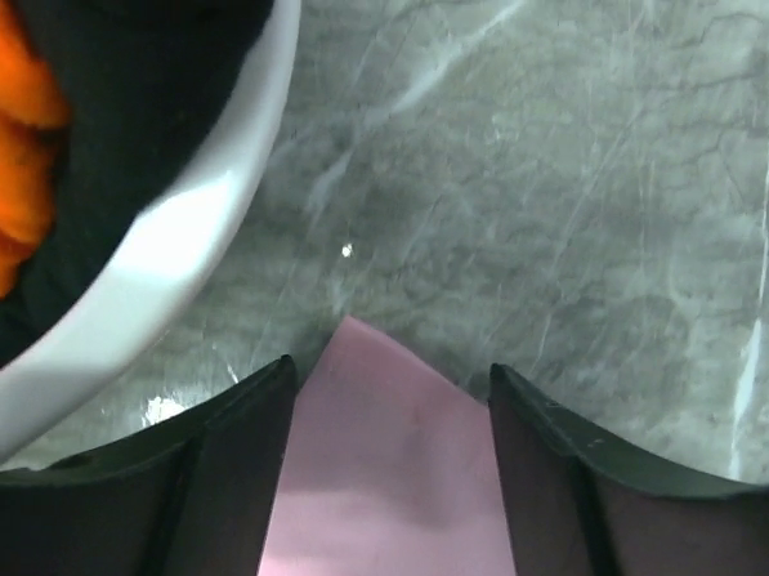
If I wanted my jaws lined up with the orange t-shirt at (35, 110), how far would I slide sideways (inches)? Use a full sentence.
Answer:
With respect to the gripper tips, the lateral displacement of the orange t-shirt is 1.4 inches to the left.
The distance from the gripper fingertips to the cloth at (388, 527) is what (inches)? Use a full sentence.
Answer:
Distance from the claw tips to the cloth at (388, 527) is estimated at 2.1 inches.
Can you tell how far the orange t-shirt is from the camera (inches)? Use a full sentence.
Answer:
From the look of it, the orange t-shirt is 2.1 inches from the camera.
